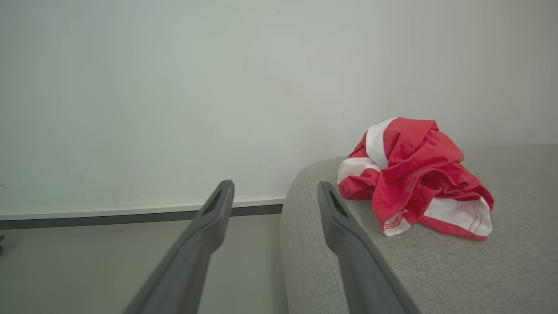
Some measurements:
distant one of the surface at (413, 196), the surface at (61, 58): the surface at (61, 58)
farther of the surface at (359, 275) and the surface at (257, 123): the surface at (257, 123)
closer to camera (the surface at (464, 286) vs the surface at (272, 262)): the surface at (464, 286)
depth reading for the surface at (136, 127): 0.557 m
